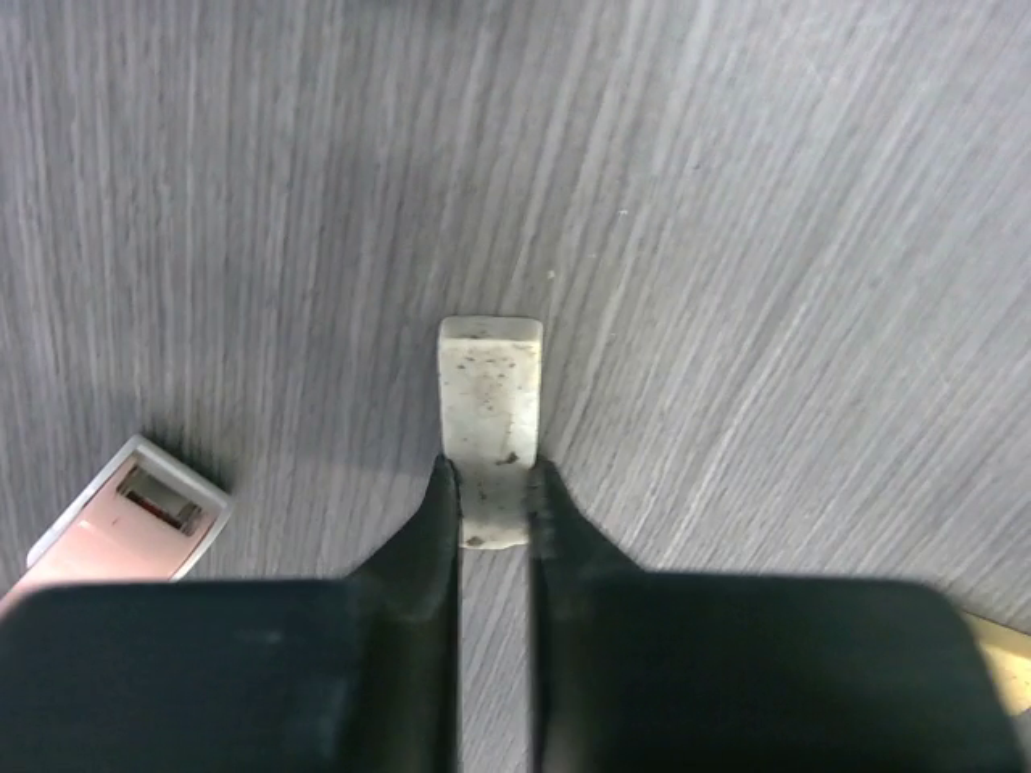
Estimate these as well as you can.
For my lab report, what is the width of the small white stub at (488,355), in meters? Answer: approximately 0.020 m
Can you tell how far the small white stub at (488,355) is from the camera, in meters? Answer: approximately 0.123 m
